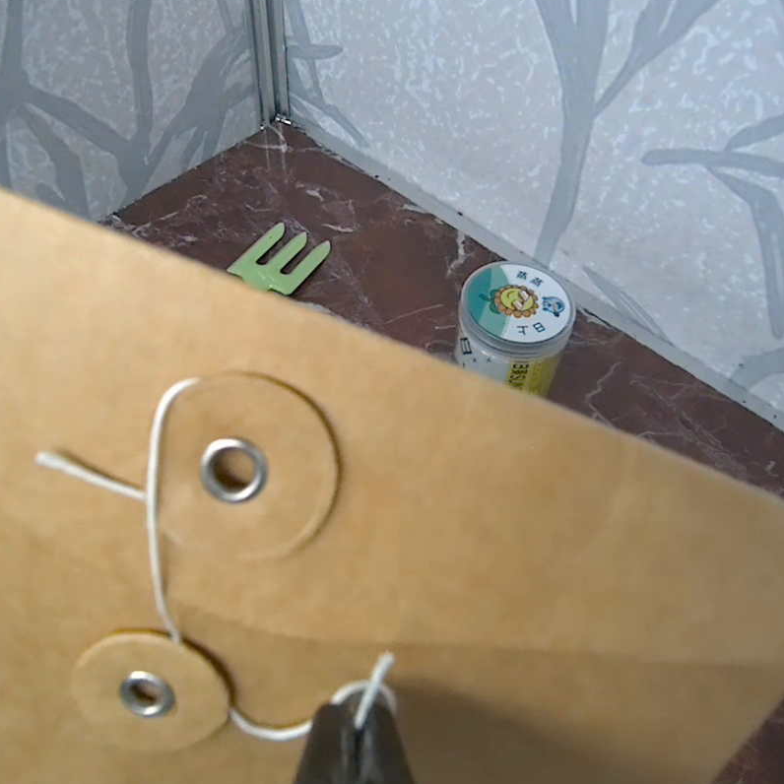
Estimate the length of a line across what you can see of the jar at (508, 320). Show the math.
Actual span ≈ 7.9 cm
Edge pixels: (461, 302), (566, 343)
Span in the image = sqrt((566 - 461)^2 + (343 - 302)^2) = 113 px
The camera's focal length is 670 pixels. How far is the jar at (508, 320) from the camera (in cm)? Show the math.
Distance from the camera = focal length * actual span / span in the image = 670 * 7.9 / 113 = 46.8 cm
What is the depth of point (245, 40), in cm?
77.7
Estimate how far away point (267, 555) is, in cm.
8.5
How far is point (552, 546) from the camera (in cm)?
8.5
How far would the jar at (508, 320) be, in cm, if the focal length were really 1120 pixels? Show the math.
Distance from the camera = focal length * actual span / span in the image = 1120 * 7.9 / 113 = 78.3 cm
